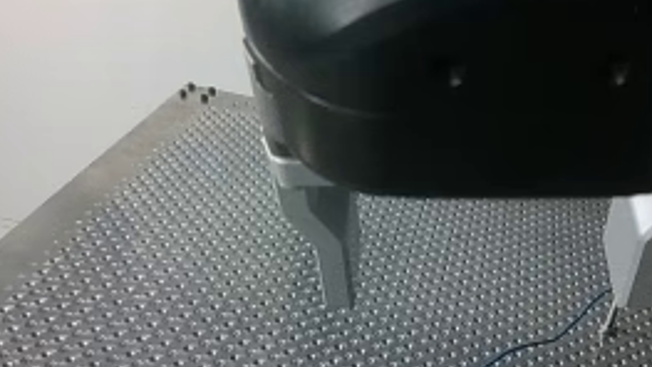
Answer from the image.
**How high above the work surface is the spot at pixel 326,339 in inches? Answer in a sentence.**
Measured up from the work surface, the spot at pixel 326,339 is at 0 in.

